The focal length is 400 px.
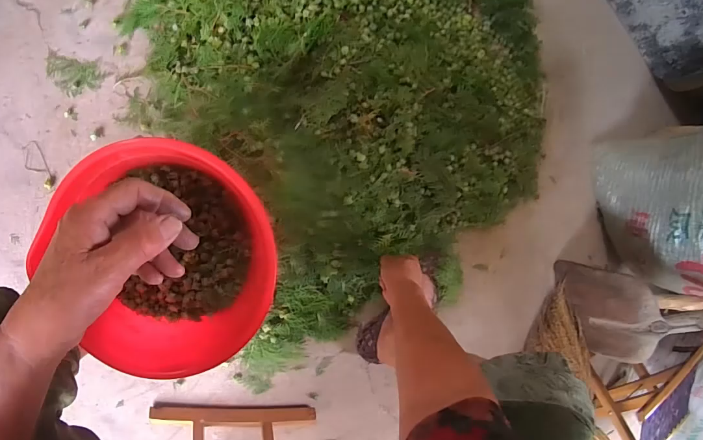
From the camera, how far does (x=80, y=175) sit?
1.164 ft

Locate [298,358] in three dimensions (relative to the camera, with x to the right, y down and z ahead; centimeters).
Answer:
(-9.4, 25.6, 70.7)

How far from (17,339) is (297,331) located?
0.557 metres

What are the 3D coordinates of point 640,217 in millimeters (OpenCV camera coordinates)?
(698, -1, 774)

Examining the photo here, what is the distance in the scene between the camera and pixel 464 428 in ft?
0.931

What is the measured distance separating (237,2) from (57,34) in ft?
1.155

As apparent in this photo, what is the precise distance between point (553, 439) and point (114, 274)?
1.269 ft

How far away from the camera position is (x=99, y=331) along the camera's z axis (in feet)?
1.472

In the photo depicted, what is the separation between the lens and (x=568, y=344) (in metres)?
0.796

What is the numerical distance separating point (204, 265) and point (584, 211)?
91.2 cm

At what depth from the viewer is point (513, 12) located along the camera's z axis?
0.777 m

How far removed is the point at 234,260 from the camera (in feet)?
1.804

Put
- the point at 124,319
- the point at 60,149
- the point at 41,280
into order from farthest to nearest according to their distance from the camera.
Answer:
the point at 60,149 > the point at 124,319 > the point at 41,280

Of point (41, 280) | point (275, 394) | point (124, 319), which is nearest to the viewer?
point (41, 280)

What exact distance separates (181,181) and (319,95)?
261 millimetres

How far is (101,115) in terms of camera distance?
57.1cm

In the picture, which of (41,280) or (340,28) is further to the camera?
(340,28)

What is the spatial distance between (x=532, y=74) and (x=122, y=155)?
0.853 metres

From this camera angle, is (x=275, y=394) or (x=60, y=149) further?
(x=275, y=394)

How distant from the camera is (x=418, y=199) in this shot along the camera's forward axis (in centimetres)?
71.4

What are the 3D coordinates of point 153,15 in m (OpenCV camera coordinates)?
(-0.341, -0.365, 0.578)

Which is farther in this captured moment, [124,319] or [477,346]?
[477,346]

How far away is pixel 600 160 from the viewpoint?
0.901 metres
